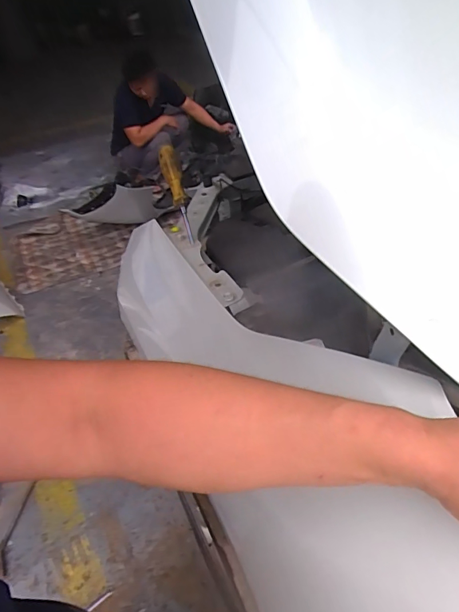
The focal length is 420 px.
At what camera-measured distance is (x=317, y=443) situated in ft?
0.88

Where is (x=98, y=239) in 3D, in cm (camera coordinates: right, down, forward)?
(-77.4, -39.3, 250.1)

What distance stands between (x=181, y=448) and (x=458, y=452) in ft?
0.55

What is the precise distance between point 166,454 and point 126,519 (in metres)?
1.28

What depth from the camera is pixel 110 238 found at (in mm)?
2513

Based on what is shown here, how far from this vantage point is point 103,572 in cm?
128.7

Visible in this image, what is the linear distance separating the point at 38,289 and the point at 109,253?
0.43m

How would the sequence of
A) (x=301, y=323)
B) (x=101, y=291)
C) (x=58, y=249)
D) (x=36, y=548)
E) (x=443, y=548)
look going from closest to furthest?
(x=443, y=548) < (x=301, y=323) < (x=36, y=548) < (x=101, y=291) < (x=58, y=249)

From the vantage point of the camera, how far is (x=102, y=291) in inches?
86.81

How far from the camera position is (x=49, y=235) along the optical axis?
8.376 ft

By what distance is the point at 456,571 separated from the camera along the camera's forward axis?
0.29 meters

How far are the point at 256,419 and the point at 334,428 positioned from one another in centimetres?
4.9

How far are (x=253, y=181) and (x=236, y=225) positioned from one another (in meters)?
0.34

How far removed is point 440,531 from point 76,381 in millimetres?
275

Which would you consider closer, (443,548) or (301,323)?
(443,548)

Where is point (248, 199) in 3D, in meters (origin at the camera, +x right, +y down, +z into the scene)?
(0.056, -0.319, 1.275)

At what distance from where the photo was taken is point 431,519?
30.6 centimetres

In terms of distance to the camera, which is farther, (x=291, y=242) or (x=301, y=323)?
(x=291, y=242)

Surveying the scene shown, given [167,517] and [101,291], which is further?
[101,291]

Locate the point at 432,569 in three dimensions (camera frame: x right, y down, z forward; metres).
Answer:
(0.144, 0.187, 0.301)

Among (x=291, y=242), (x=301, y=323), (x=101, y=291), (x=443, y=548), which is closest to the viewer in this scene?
(x=443, y=548)

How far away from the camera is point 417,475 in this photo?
0.823 feet

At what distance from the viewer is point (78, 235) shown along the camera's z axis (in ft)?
8.30
